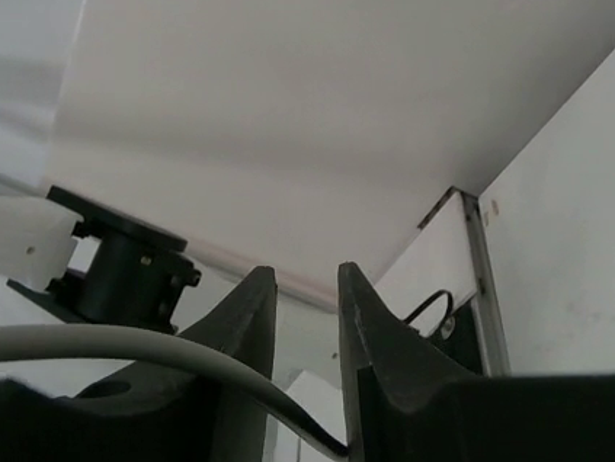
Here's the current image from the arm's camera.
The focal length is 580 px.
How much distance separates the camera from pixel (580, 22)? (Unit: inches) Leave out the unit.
25.8
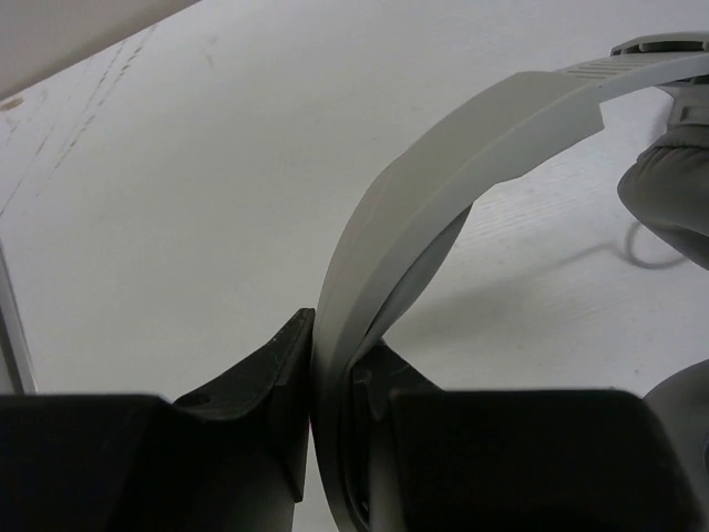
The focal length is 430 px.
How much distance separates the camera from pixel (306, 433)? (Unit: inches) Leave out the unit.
4.3
